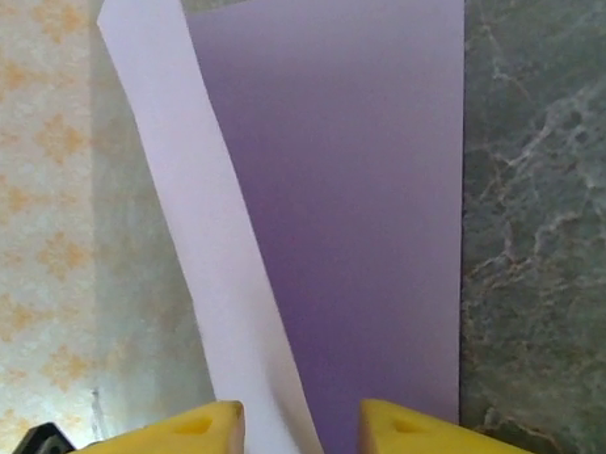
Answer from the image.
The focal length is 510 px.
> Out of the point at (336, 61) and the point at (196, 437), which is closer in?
point at (196, 437)
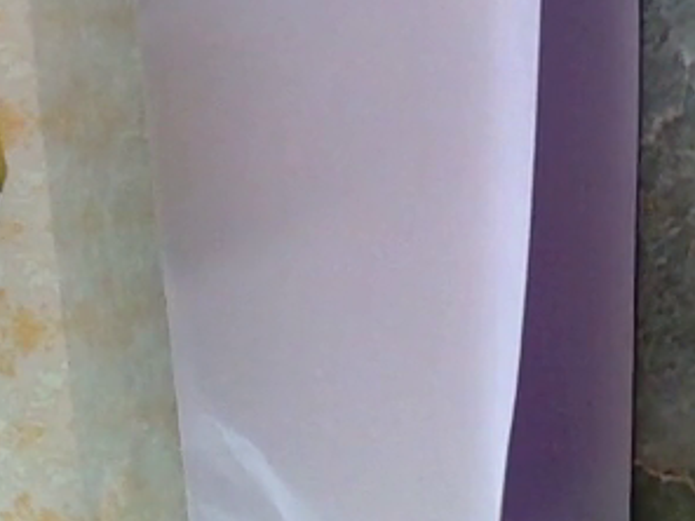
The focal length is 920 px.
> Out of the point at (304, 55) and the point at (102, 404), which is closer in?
point at (304, 55)
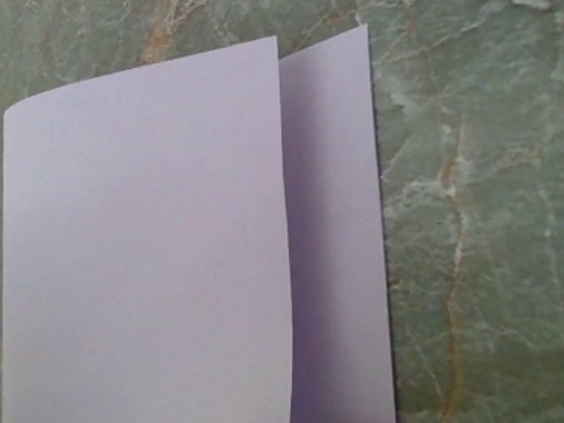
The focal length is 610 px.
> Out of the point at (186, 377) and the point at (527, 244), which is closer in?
point at (527, 244)
